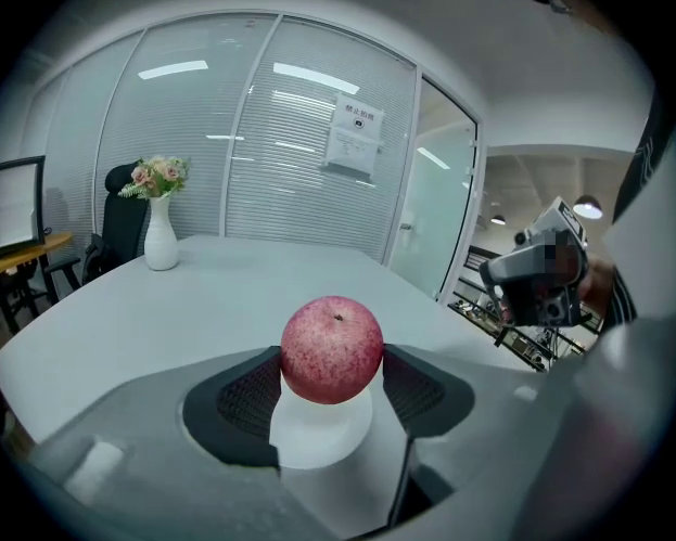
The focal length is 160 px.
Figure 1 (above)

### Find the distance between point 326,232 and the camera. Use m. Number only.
1.012

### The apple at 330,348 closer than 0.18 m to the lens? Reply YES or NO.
YES

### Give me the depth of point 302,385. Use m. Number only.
0.082

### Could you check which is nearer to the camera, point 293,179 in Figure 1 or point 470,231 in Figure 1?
point 293,179 in Figure 1

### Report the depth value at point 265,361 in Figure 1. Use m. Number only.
0.071

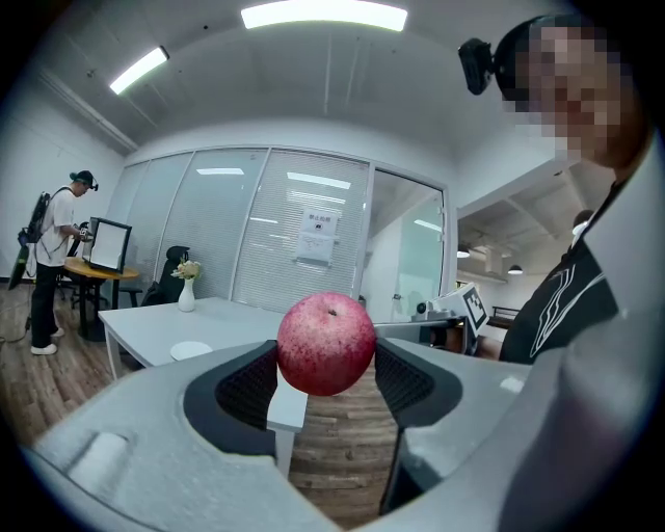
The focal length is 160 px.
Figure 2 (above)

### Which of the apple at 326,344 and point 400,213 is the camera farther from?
point 400,213

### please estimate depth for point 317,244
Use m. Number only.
1.386

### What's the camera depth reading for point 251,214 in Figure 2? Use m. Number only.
1.381

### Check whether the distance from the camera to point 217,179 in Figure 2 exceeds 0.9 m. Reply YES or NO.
YES

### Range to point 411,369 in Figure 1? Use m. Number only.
0.064

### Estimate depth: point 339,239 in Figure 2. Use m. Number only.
1.408

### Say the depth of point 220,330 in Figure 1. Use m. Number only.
0.227

